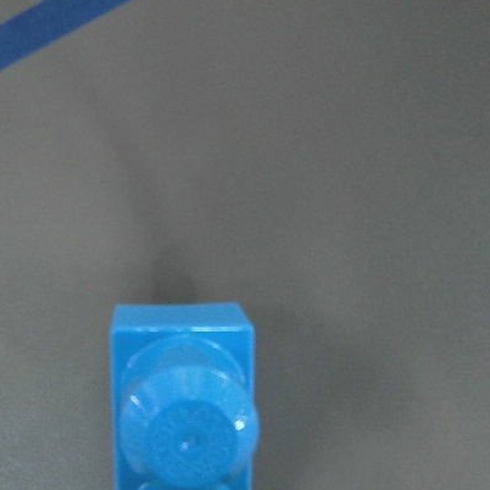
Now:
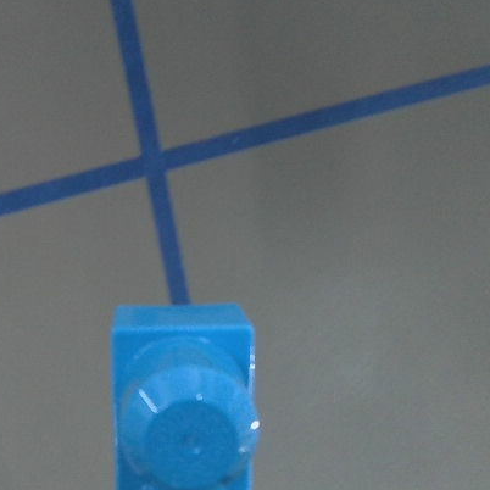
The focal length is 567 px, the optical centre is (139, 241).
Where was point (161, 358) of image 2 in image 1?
moved
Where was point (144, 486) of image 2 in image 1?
moved
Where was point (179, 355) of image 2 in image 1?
moved
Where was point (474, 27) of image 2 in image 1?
out of view
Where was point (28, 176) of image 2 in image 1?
out of view
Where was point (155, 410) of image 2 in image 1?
moved
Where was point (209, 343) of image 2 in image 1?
moved
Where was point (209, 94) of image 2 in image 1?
out of view
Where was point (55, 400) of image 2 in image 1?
[352, 303]
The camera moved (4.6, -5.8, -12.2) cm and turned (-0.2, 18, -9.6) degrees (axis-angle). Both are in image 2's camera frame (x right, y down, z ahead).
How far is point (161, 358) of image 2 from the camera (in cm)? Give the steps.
Same point in image 1: it moved, so can't triangulate
Depth by eye ≈ 12.6 cm
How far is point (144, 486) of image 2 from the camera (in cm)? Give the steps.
Same point in image 1: it moved, so can't triangulate
Depth by eye ≈ 12.9 cm
